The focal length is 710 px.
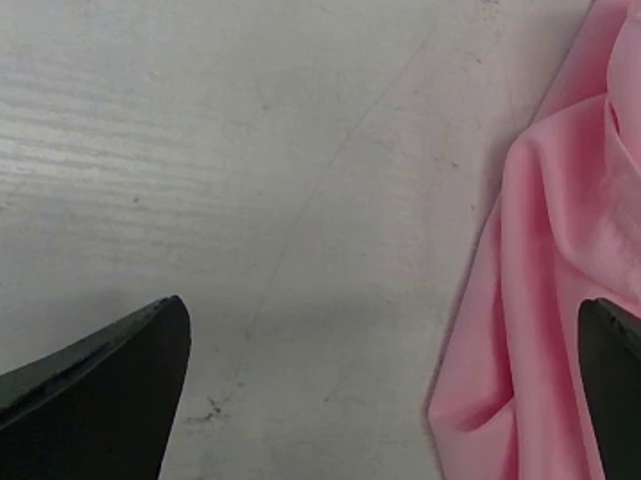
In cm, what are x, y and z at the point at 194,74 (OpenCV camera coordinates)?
(-3.7, -4.9, 21.3)

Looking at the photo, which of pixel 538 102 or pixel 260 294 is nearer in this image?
pixel 260 294

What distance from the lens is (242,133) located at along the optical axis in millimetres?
218

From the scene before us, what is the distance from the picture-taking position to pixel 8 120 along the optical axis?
19.6 centimetres

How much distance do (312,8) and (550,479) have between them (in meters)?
0.17

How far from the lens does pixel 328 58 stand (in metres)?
0.23

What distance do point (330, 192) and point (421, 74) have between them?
5.3cm

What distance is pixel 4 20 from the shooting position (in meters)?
0.20

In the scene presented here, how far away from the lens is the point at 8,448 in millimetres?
88

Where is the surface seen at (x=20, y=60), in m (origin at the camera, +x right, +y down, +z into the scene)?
(-0.079, -0.048, 0.197)

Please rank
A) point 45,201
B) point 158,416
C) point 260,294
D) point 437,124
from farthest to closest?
point 437,124 → point 260,294 → point 45,201 → point 158,416

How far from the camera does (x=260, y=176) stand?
0.22 meters

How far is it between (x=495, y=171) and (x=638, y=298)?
0.07 metres

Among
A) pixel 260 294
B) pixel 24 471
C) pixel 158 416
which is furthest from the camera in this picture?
pixel 260 294

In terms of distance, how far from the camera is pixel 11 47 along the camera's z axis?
19.6 centimetres

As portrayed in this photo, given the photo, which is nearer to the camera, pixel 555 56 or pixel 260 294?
pixel 260 294

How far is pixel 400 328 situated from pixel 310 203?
2.08 inches

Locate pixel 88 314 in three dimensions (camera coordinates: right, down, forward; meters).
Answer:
(-0.063, 0.020, 0.204)

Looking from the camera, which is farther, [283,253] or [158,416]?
[283,253]

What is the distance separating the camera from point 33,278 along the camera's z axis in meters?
0.20

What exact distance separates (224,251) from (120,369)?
0.10 m

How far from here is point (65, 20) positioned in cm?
20.0

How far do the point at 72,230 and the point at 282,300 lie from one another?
63 mm
